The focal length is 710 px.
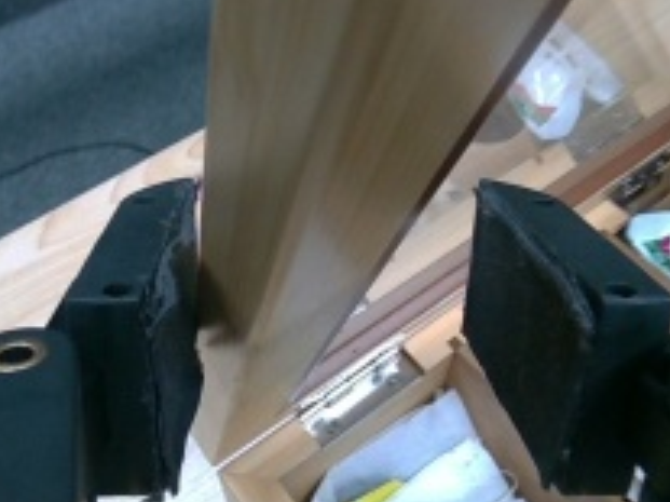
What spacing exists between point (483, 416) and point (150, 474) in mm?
153

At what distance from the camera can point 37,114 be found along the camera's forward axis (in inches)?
53.39

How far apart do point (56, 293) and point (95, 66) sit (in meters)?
1.265

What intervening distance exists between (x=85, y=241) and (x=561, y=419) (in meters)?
0.289

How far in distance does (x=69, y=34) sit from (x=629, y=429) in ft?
5.377

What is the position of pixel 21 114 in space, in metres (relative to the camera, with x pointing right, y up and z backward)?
(-0.623, 0.270, -1.355)

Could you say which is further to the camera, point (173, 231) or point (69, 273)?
point (69, 273)

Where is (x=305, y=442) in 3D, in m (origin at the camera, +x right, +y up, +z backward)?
(-0.008, -0.054, -0.197)

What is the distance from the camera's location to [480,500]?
0.707 feet

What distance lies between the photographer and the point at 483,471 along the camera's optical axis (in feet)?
0.713

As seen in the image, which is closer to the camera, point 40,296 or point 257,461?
point 257,461

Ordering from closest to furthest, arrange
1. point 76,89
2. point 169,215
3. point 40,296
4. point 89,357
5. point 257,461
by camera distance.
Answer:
point 89,357, point 169,215, point 257,461, point 40,296, point 76,89

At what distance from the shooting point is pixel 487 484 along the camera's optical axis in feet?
0.712

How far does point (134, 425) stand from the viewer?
0.266 ft

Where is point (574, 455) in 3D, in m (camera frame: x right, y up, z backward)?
(0.028, -0.024, -0.085)

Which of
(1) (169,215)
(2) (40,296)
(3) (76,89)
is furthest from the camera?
(3) (76,89)

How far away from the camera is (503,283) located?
0.331ft

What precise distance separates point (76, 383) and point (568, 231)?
0.064 m

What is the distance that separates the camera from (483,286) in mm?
109

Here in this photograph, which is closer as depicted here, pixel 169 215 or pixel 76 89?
pixel 169 215

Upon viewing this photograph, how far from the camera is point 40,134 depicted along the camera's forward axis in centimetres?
132.3

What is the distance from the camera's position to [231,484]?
18.8cm
